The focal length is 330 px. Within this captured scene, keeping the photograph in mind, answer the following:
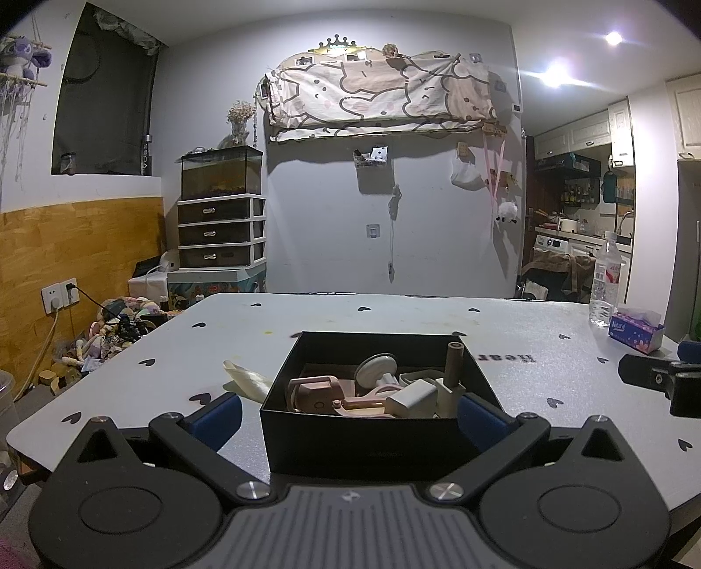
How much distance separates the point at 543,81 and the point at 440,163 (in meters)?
1.384

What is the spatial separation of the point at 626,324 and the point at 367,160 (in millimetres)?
1100

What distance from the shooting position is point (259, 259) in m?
1.322

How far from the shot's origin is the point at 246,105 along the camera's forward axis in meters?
1.111

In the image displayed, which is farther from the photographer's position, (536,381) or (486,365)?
(486,365)

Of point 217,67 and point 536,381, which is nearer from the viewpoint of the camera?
point 536,381

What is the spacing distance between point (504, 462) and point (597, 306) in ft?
2.586

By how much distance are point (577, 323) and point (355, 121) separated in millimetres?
1097

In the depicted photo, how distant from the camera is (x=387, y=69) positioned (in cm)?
108.4

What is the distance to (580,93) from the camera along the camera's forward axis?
145.3 cm

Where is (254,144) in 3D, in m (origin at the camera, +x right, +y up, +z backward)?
(-0.422, 0.774, -1.257)

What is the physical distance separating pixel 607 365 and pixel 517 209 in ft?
3.199

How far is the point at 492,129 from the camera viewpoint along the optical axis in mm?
1104

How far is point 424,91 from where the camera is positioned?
1.097 m

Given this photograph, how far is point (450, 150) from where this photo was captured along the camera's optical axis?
1197 mm

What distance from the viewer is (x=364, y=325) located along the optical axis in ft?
2.061

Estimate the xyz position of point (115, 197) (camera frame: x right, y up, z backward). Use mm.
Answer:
(-975, 508, -1028)

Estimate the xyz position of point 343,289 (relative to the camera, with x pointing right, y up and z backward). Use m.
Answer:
(-0.028, 0.133, -1.433)

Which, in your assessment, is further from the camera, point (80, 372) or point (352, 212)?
point (352, 212)

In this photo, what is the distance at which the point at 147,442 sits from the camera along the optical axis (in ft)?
0.257

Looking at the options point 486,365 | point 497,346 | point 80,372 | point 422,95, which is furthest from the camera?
point 422,95

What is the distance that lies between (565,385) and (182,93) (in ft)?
6.058

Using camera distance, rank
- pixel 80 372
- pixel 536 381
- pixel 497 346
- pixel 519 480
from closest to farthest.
pixel 519 480, pixel 536 381, pixel 497 346, pixel 80 372
